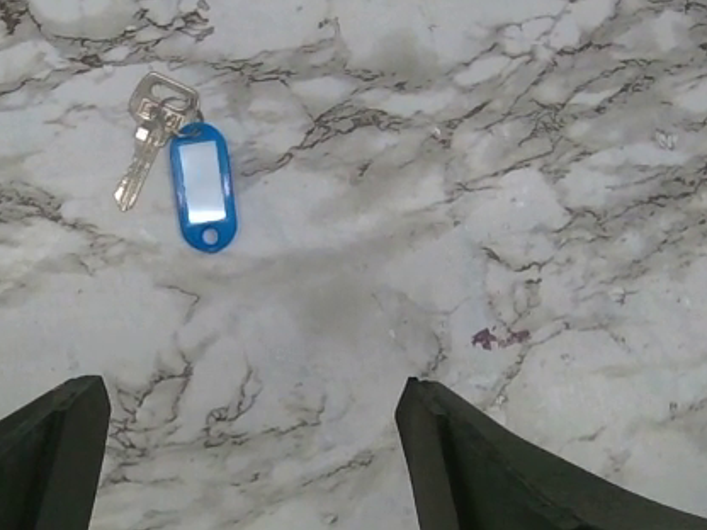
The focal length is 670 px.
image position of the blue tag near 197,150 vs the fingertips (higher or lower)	higher
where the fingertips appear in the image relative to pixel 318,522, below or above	above
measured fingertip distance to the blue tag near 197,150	5.3 inches
